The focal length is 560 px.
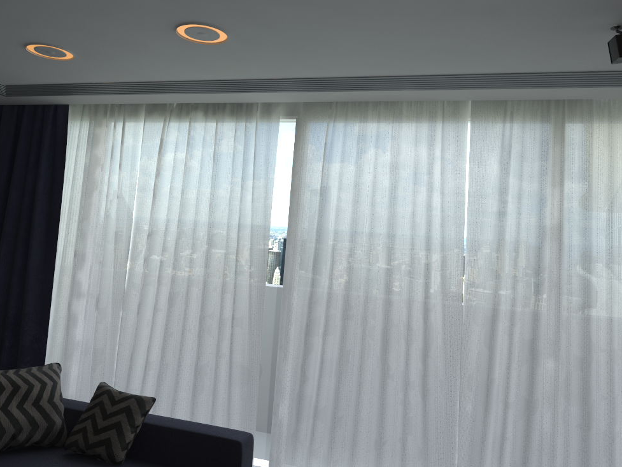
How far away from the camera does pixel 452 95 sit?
3354 millimetres

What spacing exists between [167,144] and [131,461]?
2.12m

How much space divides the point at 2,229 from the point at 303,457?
2947 mm

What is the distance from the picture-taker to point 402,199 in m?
3.61

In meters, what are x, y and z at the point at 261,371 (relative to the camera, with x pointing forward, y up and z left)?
(3.96, -0.94, 0.34)

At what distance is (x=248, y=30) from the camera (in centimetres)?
256

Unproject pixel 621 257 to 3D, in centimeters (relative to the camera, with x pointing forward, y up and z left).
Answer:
(324, -13, -177)

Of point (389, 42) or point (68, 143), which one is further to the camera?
point (68, 143)

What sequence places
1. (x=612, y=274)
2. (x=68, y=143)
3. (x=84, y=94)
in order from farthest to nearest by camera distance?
(x=68, y=143)
(x=84, y=94)
(x=612, y=274)

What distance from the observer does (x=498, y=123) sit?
11.3 ft

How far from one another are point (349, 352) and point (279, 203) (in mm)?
1125

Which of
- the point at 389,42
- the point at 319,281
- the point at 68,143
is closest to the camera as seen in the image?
the point at 389,42

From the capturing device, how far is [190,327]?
13.3 ft

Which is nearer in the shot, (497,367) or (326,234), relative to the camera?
(497,367)

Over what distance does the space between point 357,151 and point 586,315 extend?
164cm

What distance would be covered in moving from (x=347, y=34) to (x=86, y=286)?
9.60 feet

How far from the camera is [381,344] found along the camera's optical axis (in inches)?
140

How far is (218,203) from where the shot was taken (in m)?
4.00

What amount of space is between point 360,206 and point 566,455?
1.83 meters

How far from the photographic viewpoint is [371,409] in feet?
11.8

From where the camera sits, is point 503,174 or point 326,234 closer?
point 503,174

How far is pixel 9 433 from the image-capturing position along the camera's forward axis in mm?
3174

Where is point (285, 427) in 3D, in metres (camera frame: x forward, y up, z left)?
(3.74, -1.24, 0.16)
